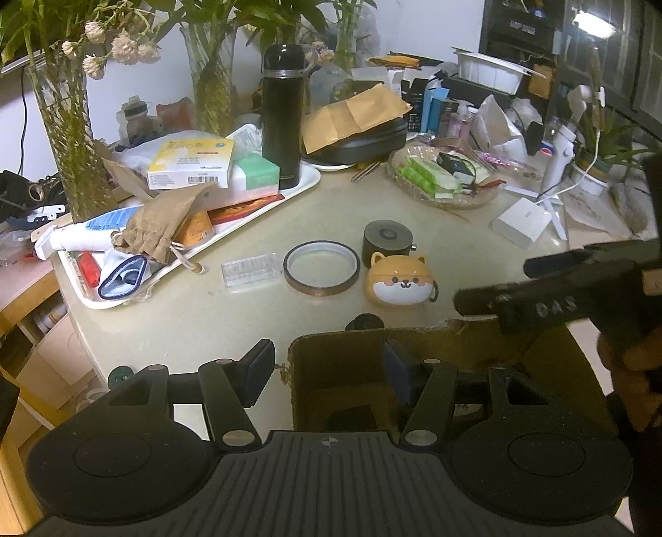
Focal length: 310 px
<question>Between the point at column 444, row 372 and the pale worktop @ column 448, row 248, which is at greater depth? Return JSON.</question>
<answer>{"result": "pale worktop @ column 448, row 248"}</answer>
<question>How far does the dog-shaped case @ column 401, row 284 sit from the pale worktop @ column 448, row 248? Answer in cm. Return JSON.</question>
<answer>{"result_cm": 16.3}</answer>
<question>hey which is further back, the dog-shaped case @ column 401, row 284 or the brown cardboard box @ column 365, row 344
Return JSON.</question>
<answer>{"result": "dog-shaped case"}</answer>
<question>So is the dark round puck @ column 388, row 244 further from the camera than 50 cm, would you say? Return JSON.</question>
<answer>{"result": false}</answer>
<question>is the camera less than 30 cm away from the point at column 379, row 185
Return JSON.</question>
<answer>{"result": false}</answer>
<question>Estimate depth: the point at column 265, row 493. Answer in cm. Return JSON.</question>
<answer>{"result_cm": 4.3}</answer>
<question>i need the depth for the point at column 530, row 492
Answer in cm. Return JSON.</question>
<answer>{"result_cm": 3.6}</answer>
